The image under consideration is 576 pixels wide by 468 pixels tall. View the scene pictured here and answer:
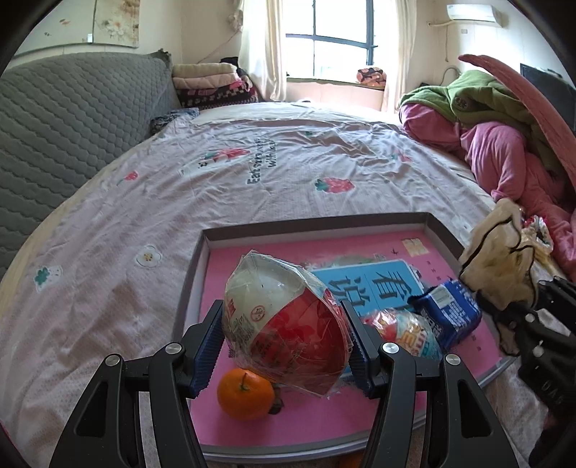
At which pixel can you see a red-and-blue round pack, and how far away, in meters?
(406, 333), 0.119 meters

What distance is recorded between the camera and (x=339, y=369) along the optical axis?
0.078 m

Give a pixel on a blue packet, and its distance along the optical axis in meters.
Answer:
(450,311), 0.149 meters

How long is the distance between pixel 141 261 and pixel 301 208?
23.6 cm

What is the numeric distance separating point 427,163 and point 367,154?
0.585ft

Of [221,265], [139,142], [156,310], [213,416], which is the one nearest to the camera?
[213,416]

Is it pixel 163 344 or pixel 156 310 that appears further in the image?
pixel 156 310

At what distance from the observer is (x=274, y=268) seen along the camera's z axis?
9.5 centimetres

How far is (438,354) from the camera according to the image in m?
0.110

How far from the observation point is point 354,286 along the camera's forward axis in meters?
0.213

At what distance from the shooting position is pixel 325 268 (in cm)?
23.2

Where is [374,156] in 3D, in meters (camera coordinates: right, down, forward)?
(0.227, -0.230, 0.498)

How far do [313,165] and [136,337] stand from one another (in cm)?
42.5

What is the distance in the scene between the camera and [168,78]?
1071 millimetres

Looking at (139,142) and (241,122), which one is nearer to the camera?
(241,122)

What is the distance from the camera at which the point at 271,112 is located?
1.016 metres

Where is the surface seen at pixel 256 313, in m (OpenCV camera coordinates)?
(-0.011, 0.026, 0.083)

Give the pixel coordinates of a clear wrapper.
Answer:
(284, 323)

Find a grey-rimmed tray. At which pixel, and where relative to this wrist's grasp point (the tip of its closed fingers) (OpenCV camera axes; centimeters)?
[313, 225], offset (3.4, -6.1, 13.1)

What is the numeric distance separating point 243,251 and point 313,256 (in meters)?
0.079

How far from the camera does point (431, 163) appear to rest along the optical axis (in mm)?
478

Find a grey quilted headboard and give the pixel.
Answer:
(71, 118)
